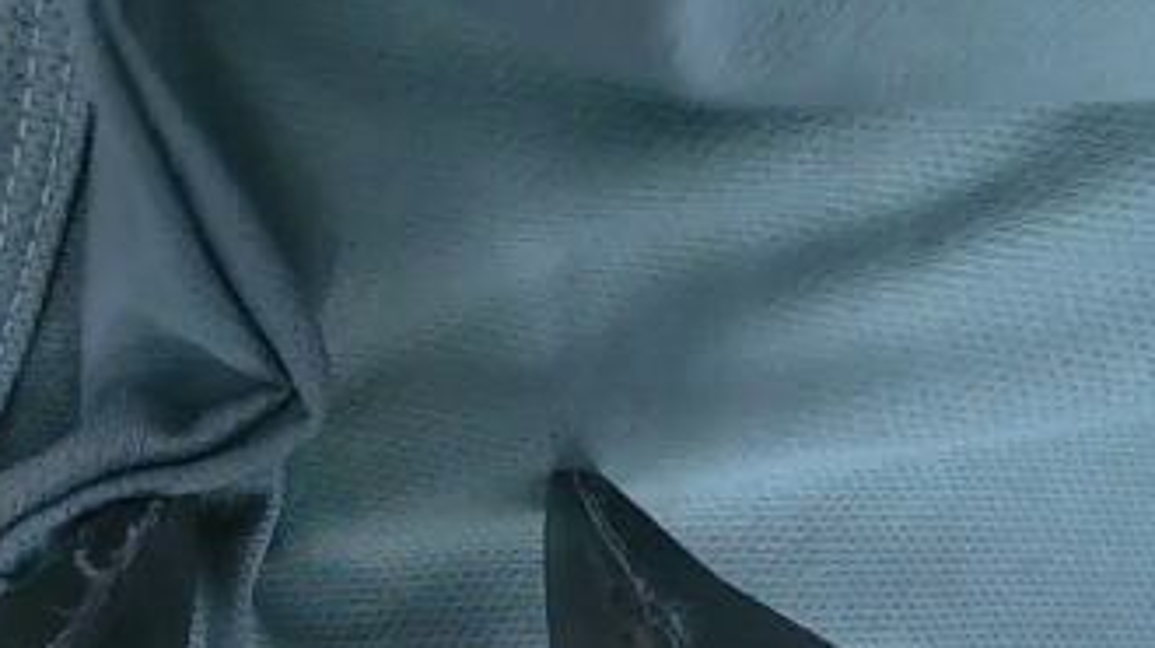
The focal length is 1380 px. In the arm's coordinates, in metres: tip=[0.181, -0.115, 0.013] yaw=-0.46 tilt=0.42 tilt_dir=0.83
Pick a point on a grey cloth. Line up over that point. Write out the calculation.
Grey cloth: at (831, 19)
Going straight down, the gripper lands at: (378, 501)
Error right in the image ≈ 0.042 m
Error up in the image ≈ 0.052 m
Image right, in the arm's axes = (cos(yaw), sin(yaw)) = (cos(-0.46), sin(-0.46)) = (0.896, -0.444)
Image up, in the arm's axes = (-sin(yaw), cos(yaw)) = (0.444, 0.896)
Move = error right × image right + error up × image up = 0.042 × (0.896, -0.444) + 0.052 × (0.444, 0.896) = (0.061, 0.028) m
Goal = tip + move = (0.181, -0.115) + (0.061, 0.028) = (0.242, -0.087) m
Length of the move = √(0.061² + 0.028²) = 0.067 m
Lined up before the move (within 0.02 m)? 0.067 ≥ 0.02, so no
